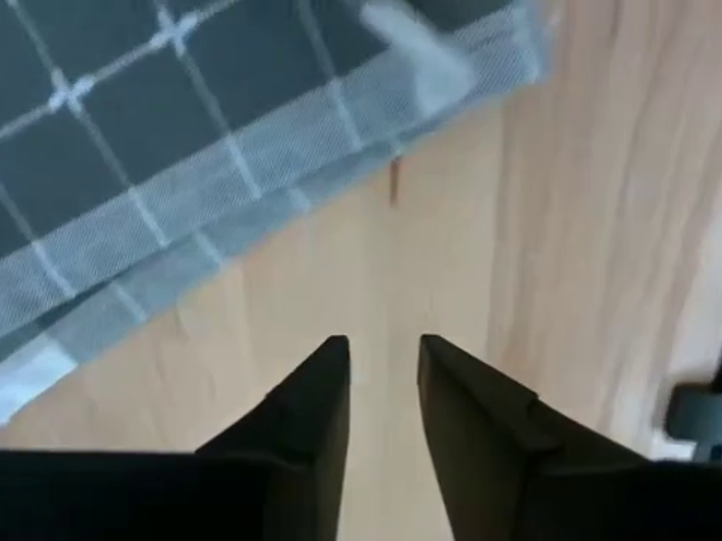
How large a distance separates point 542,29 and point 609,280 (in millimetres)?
96

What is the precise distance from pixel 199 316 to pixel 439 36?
12.4cm

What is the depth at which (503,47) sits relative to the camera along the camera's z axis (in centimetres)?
15.6

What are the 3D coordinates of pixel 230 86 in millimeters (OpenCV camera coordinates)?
(-40, -57, 148)

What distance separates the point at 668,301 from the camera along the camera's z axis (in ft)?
0.660

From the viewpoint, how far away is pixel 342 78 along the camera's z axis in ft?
0.498

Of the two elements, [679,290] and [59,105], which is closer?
[59,105]

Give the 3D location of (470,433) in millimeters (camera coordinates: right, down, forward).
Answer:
(16, 24, 73)

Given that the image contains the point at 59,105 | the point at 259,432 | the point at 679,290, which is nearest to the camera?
the point at 259,432

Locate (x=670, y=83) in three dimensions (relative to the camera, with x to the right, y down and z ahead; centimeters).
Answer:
(10.3, -6.3, 17.0)

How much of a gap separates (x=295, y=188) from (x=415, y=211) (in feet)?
0.141

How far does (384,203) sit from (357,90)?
38 millimetres

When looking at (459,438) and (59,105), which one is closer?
(459,438)

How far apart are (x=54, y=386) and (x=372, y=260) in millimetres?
130

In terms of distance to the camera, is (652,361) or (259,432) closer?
(259,432)

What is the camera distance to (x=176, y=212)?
0.159 m

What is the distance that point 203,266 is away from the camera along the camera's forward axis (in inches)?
6.62

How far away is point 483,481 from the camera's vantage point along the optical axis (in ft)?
0.226

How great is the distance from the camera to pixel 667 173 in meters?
0.182

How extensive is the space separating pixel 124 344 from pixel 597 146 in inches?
7.24

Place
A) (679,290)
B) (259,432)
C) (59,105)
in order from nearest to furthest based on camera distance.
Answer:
1. (259,432)
2. (59,105)
3. (679,290)

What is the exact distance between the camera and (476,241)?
0.181 metres

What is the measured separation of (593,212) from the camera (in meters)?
0.183
